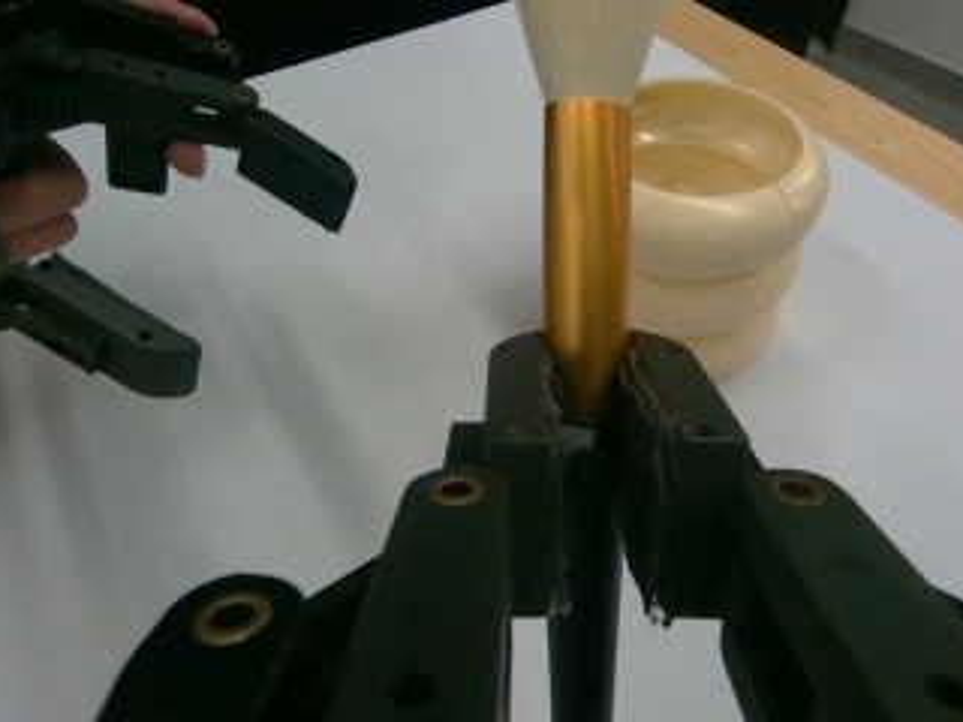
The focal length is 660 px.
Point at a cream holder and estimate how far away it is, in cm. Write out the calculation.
Location: (726, 154)
Endpoints: (727, 371), (732, 85)
Size in the image = √((732 − 727)² + (371 − 85)²) = 286 px
Actual size ≈ 11.7 cm
Distance from the camera = focal length × actual size ÷ size in the image = 660 × 11.7 ÷ 286 = 27.0 cm
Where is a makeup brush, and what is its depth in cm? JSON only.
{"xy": [591, 37], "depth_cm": 8.7}
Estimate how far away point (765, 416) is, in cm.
27.8
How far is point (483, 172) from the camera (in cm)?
39.2
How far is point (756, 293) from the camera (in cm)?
24.6
